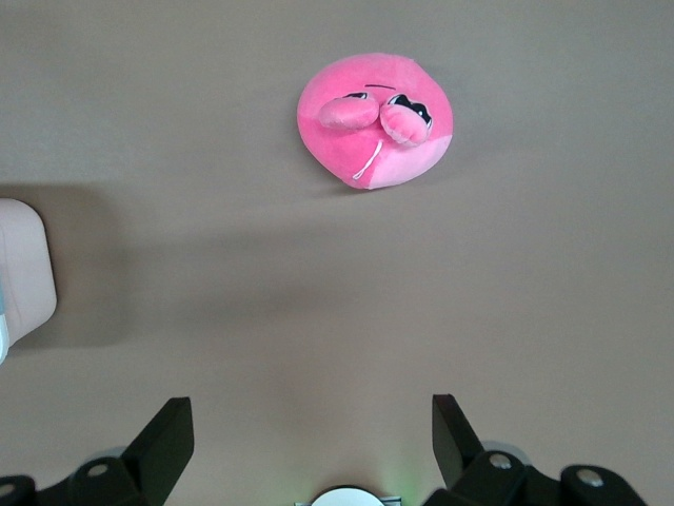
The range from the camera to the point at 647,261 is 605 mm.
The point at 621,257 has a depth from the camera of 605 mm.
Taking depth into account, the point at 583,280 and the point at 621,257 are 63 mm apart.
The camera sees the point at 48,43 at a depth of 550 mm.
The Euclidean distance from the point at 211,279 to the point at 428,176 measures 359 mm.
